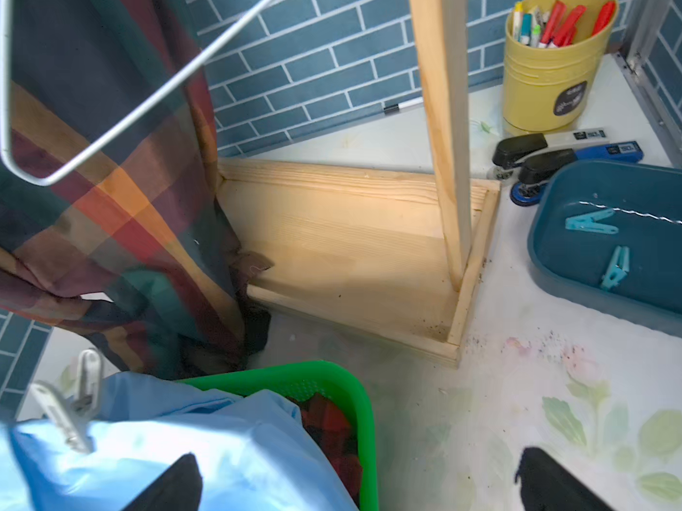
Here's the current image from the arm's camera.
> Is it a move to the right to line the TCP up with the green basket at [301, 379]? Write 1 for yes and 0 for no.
0
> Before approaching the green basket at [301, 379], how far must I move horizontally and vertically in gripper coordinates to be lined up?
left by 0.060 meters and down by 0.173 meters
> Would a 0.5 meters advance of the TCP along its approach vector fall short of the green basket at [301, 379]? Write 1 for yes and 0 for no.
0
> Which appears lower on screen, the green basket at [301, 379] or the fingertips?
the fingertips
